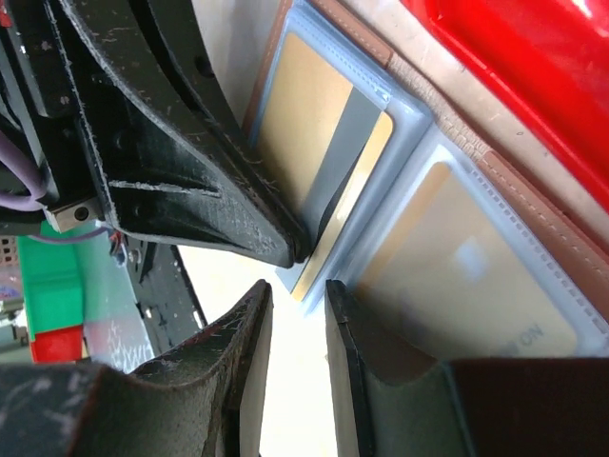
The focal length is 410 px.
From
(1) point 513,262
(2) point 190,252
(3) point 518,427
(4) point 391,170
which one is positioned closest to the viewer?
(3) point 518,427

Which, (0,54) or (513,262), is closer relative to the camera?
(513,262)

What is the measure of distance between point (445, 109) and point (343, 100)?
3.4cm

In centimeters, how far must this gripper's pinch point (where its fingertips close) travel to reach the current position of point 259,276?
6.0

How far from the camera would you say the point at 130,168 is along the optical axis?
16.5cm

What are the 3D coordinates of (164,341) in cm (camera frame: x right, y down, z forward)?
(-11.5, 9.2, 33.7)

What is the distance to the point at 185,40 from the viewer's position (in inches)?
6.09

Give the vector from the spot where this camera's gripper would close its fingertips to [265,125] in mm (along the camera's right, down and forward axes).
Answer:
(-14, -63, 18)

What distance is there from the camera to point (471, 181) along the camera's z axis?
0.343 ft

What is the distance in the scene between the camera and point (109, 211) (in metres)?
0.171

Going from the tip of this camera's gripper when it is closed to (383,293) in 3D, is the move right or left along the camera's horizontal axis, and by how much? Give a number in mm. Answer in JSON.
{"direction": "right", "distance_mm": 27}

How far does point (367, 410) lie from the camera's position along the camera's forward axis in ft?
0.209

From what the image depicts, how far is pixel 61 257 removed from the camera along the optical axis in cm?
67.2

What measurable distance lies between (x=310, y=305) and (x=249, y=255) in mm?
32

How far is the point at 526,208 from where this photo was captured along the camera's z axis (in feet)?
0.309

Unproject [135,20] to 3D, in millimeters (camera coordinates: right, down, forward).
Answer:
(-58, -72, 142)

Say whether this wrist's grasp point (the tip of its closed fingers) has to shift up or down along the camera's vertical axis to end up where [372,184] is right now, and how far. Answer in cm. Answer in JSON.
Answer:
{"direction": "up", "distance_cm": 3.5}

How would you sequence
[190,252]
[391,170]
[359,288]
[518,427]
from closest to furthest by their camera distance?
[518,427], [391,170], [359,288], [190,252]

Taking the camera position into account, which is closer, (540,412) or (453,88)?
(540,412)

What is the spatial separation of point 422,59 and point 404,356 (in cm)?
8.0

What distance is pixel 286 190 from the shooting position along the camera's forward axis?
0.162 metres

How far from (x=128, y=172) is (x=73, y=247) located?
0.613 meters

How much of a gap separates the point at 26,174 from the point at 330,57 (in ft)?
0.402

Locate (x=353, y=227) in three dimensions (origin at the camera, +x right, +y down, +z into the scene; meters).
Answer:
(0.016, 0.000, 0.136)

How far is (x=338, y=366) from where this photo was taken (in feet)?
0.348

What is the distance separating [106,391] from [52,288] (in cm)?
72.3

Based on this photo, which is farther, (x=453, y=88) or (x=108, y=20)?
(x=108, y=20)
